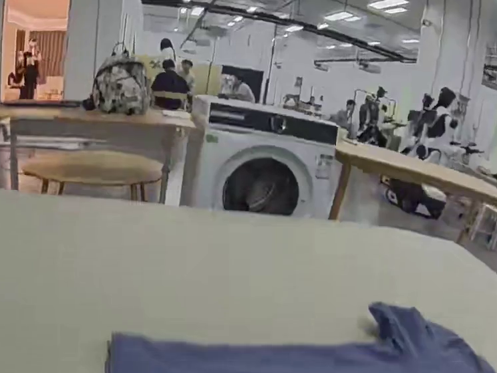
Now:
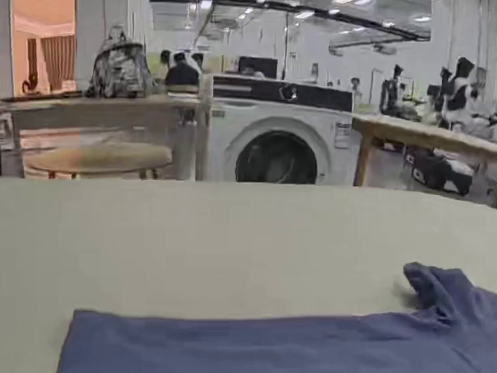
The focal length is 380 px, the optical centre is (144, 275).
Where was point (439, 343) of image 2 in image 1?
[394, 369]
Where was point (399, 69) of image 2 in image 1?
[382, 91]
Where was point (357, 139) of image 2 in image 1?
[337, 169]
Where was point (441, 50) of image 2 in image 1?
[425, 75]
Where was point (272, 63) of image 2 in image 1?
[258, 74]
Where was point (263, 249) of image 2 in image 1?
[255, 282]
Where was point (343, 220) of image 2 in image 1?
[322, 255]
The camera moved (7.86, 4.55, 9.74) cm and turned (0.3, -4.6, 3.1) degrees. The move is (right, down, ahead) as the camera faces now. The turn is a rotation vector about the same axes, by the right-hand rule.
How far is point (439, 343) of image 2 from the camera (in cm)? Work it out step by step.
Match in image 1: (394, 369)
Lens distortion: too large to triangulate
Estimated depth ≈ 36.5 cm
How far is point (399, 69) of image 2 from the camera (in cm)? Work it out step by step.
Match in image 1: (382, 91)
Lens distortion: too large to triangulate
Estimated depth ≈ 496.6 cm
